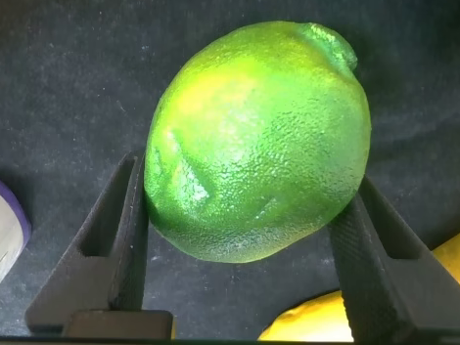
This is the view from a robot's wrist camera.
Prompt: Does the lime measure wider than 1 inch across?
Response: Yes

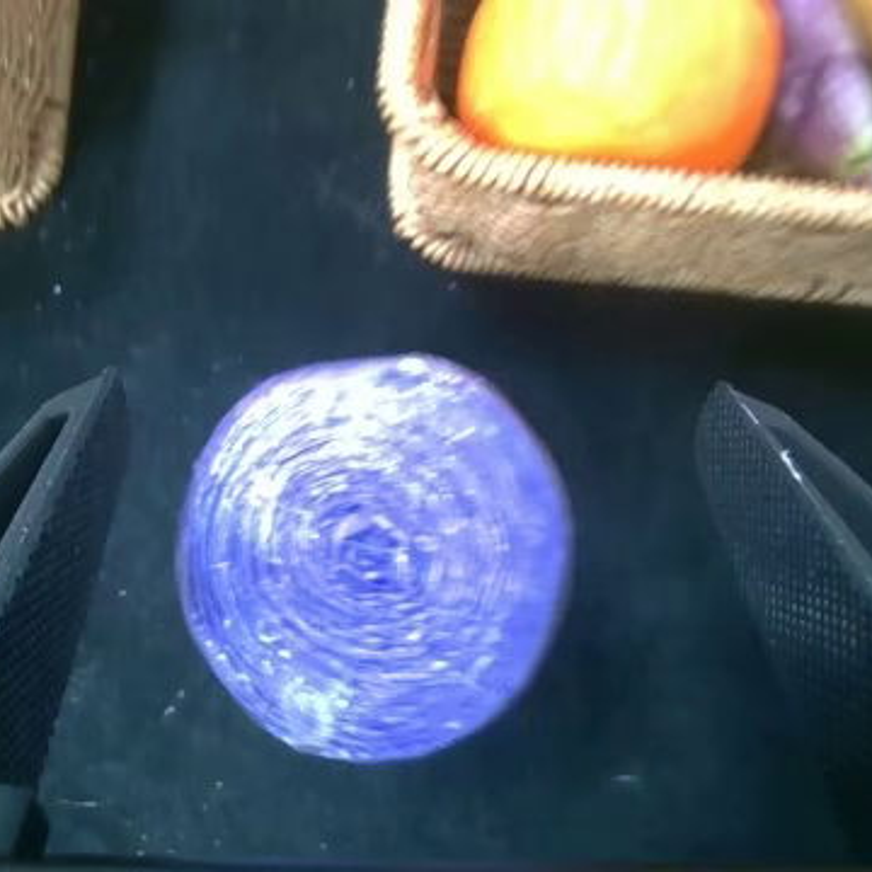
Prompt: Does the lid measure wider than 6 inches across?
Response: No

